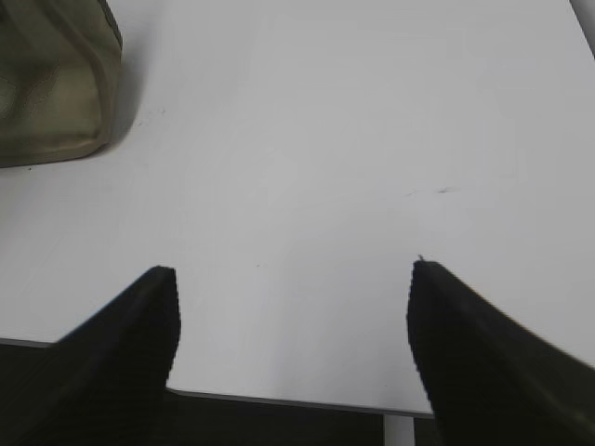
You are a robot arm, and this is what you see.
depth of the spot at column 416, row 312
That's 11.4 cm.
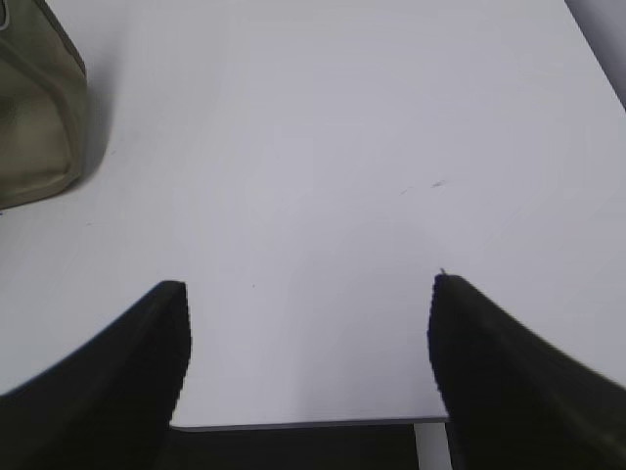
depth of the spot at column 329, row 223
That's 32.1 cm.
